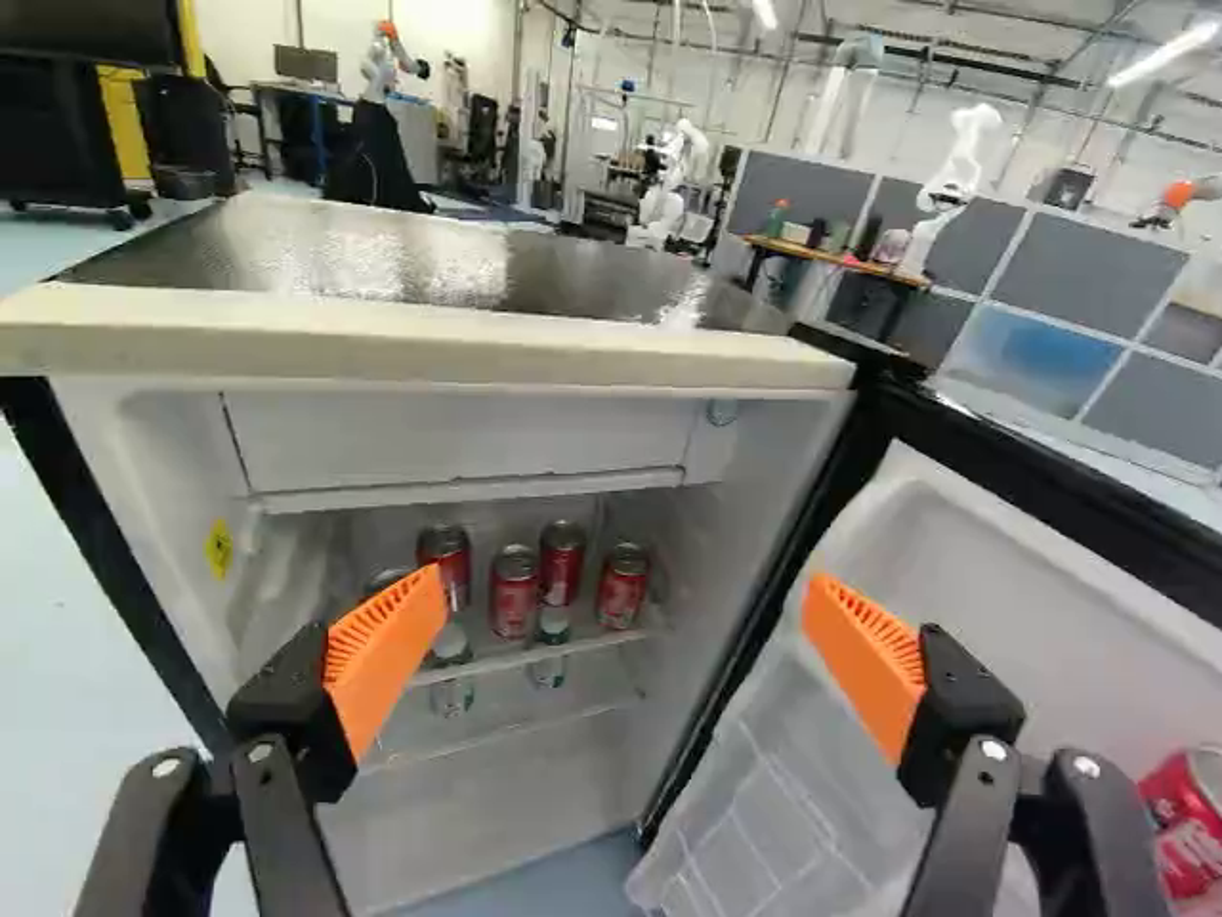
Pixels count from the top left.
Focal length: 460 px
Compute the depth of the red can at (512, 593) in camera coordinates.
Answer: The distance from the camera to the red can at (512, 593) is 49.3 centimeters.
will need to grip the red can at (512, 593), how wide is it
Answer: From the image, the width of the red can at (512, 593) is estimated at 4.9 centimeters.
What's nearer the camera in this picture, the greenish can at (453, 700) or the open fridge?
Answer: Of the open fridge and the greenish can at (453, 700), the one nearer the lens is the open fridge.
